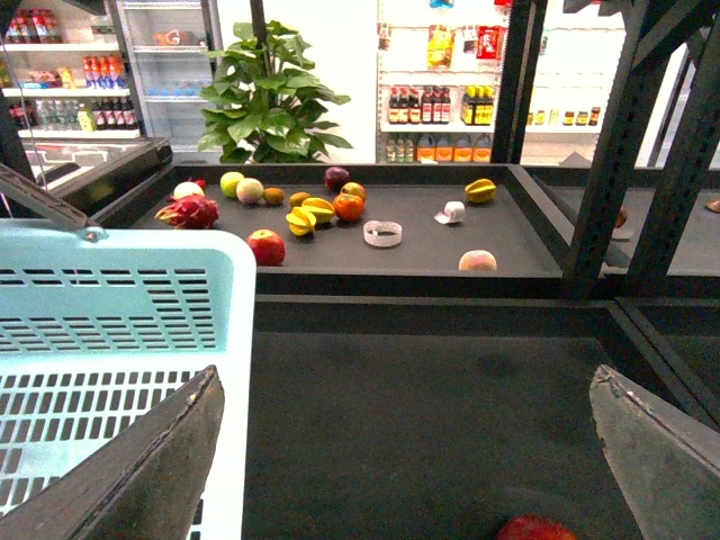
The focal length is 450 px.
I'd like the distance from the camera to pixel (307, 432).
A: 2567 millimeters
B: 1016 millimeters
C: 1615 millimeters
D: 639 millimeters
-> D
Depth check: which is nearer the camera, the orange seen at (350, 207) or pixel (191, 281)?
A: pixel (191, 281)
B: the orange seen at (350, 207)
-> A
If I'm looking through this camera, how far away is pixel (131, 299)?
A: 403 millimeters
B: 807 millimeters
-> A
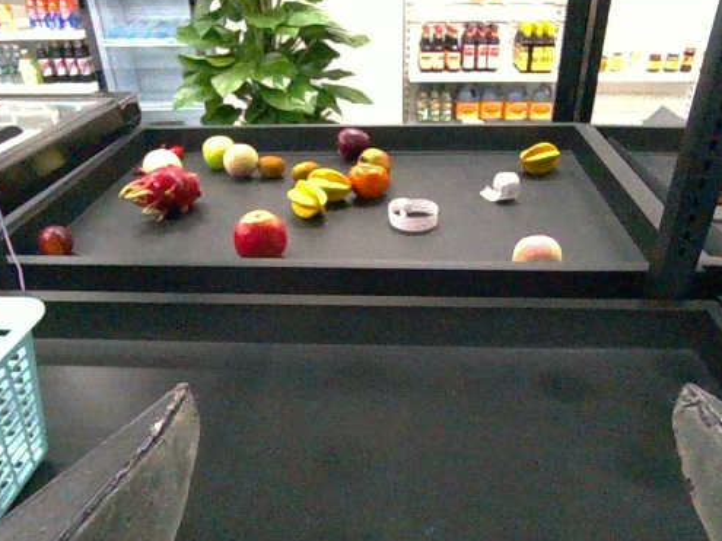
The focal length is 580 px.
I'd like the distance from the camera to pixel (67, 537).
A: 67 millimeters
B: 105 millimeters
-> A
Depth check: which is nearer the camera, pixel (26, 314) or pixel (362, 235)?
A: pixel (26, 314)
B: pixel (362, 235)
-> A
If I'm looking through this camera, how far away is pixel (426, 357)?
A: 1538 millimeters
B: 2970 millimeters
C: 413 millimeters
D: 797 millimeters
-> D
